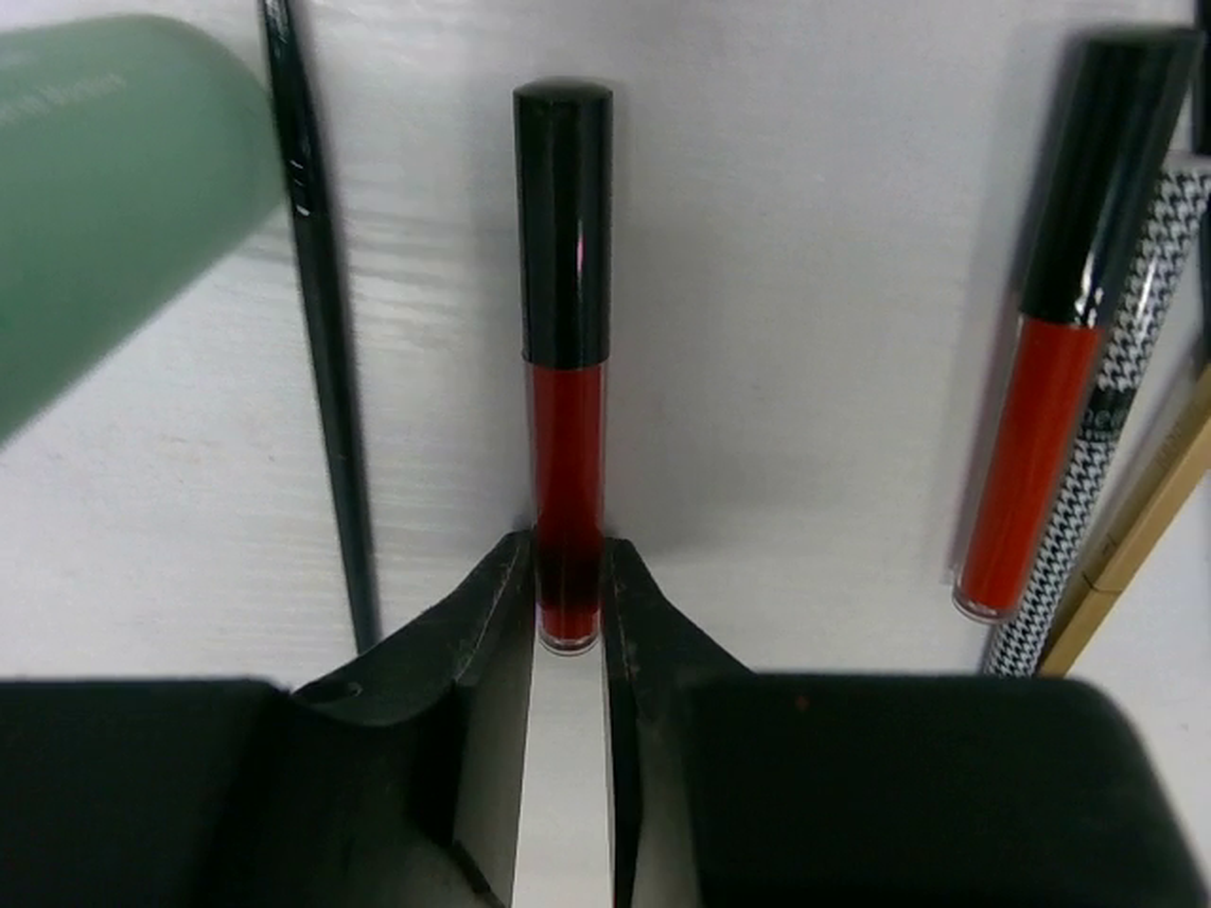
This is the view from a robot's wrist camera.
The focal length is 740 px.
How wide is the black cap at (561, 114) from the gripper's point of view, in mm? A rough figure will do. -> For the black cap at (561, 114), the width is 12 millimetres.
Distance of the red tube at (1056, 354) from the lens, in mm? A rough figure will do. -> From the lens, the red tube at (1056, 354) is about 115 millimetres away.
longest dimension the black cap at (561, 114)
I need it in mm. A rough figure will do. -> The real-world length of the black cap at (561, 114) comes to approximately 39 millimetres.
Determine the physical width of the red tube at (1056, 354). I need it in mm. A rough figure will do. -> The red tube at (1056, 354) has a width of 11 millimetres.
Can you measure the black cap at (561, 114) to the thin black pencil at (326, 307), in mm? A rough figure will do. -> A string stretched from the black cap at (561, 114) to the thin black pencil at (326, 307) would measure 49 millimetres.
